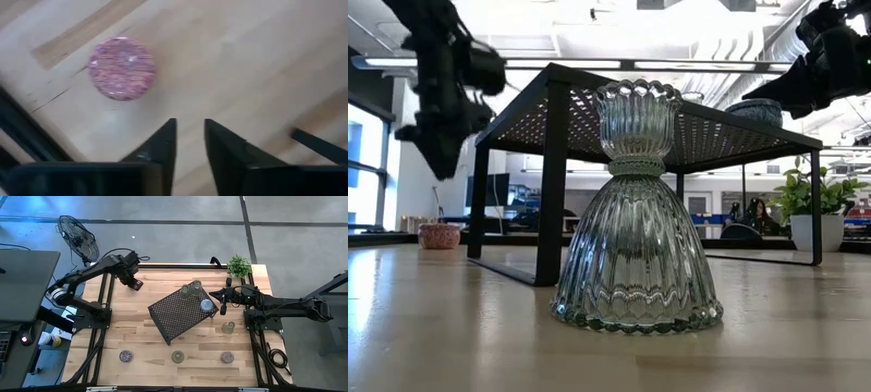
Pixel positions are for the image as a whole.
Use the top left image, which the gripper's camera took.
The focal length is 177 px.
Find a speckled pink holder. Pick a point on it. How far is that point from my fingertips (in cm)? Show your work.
Where the fingertips would meet: pixel (191, 130), depth ≈ 11.0 cm
Speckled pink holder: pixel (122, 67), depth ≈ 17.1 cm
Ahead = object depth - fingertip depth = 17.1 - 11.0 = 6.1 cm
Right of the fingertips ≈ -6.1 cm
Down from the fingertips ≈ -5.0 cm
Total distance = sqrt(ahead^2 + right^2 + down^2) = sqrt(6.1^2 + (-6.1)^2 + (-5.0)^2) = 10.0 cm
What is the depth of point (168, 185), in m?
0.073
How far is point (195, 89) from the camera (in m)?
0.223
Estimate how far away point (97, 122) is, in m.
0.224
